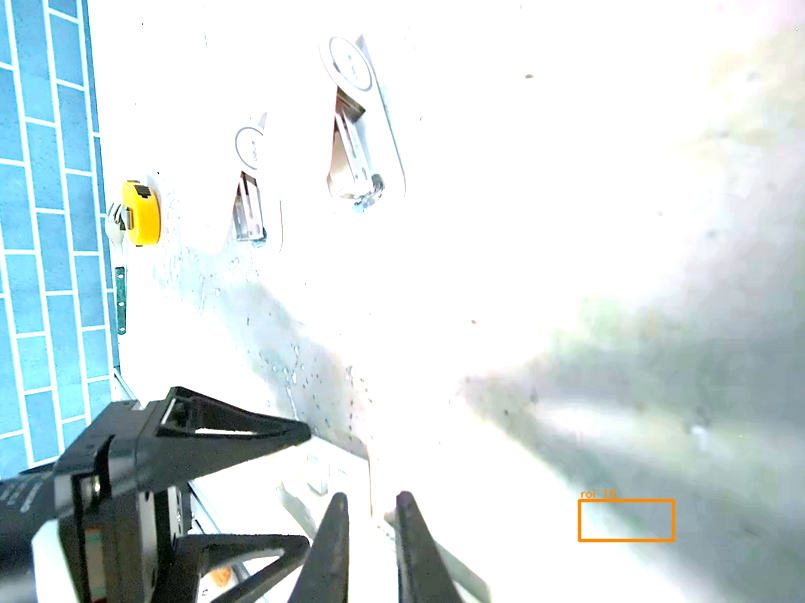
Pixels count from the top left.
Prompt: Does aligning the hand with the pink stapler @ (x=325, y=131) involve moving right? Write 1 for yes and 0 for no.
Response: 0

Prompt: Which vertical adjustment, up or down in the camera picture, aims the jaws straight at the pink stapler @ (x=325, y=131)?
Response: In image space, the end effector points at the pink stapler @ (x=325, y=131) after moving up.

